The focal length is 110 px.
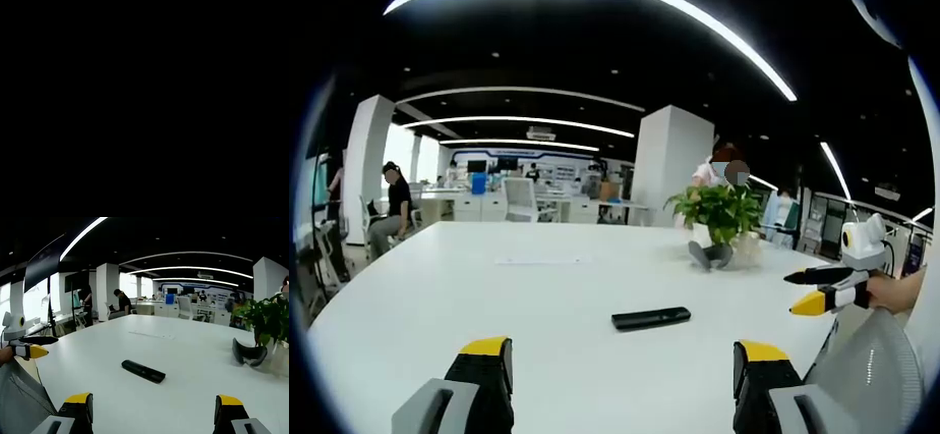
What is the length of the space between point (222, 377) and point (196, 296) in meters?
4.809

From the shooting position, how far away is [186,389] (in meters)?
0.241

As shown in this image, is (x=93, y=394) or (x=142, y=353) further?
(x=142, y=353)

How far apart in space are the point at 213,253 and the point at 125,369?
369.4cm

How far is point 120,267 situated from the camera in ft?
14.075

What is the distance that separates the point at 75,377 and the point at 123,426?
0.234 meters

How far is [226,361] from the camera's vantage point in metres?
0.339

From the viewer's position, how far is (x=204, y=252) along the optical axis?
8.219 feet

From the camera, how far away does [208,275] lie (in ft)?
14.455

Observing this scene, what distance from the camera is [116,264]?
3680 mm

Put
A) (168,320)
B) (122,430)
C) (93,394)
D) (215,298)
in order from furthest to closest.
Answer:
(215,298) > (168,320) > (93,394) > (122,430)

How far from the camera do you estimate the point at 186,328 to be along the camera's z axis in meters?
0.779

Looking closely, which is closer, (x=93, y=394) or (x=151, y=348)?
(x=93, y=394)

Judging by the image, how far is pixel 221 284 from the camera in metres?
4.325

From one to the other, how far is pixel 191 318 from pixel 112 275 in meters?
3.115

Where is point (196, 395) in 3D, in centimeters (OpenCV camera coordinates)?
(12.7, 16.9, 21.5)

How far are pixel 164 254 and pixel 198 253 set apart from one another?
1079mm

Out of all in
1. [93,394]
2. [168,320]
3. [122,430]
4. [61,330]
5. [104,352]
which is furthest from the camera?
[61,330]

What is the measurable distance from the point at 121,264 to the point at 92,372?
14.899 feet

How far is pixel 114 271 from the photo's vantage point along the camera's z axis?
12.070 ft

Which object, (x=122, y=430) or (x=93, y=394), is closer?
(x=122, y=430)

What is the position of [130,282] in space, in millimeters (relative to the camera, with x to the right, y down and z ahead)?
(-675, -2108, 5167)

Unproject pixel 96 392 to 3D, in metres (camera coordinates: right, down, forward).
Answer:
(-0.130, 0.169, 0.238)
